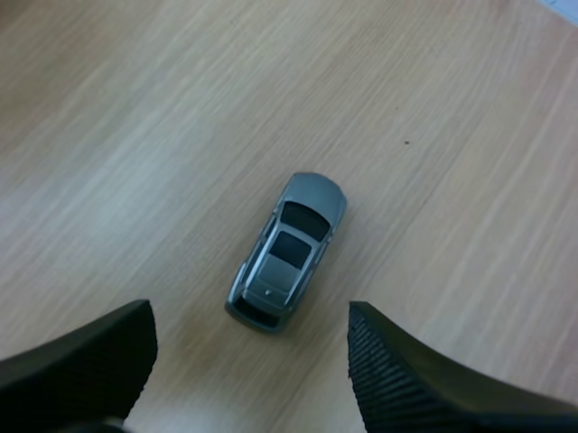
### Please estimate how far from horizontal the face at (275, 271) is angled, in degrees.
4 degrees

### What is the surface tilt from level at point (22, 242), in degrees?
0 degrees

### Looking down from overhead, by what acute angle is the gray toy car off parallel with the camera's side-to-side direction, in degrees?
62 degrees

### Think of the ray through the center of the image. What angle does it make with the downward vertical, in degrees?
13 degrees

